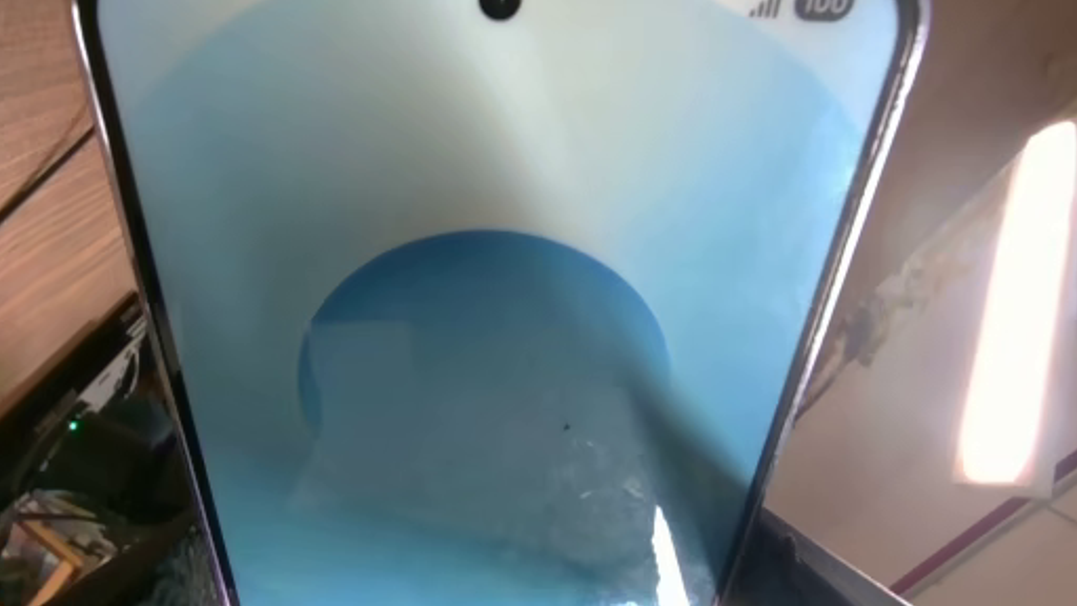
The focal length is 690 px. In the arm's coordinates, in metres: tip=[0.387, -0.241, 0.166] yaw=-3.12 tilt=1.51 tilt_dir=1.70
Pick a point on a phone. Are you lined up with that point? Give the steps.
Phone: pixel (497, 146)
Going straight down, the gripper lands at: (469, 538)
Error right in the image: about 0.049 m
Error up in the image: about 0.012 m
Image right, in the arm's axes = (cos(yaw), sin(yaw)) = (cos(-3.12), sin(-3.12)) = (-1.000, -0.022)
Image up, in the arm's axes = (-sin(yaw), cos(yaw)) = (0.022, -1.000)
Move = error right * image right + error up * image up = 0.049 * (-1.000, -0.022) + 0.012 * (0.022, -1.000) = (-0.049, -0.013) m
Goal = tip + move = (0.387, -0.241) + (-0.049, -0.013) = (0.338, -0.254) m
Length of the move = sqrt((-0.049)^2 + (-0.013)^2) = 0.051 m
Lined up (within 0.02 m)? 0.051 >= 0.02, so no
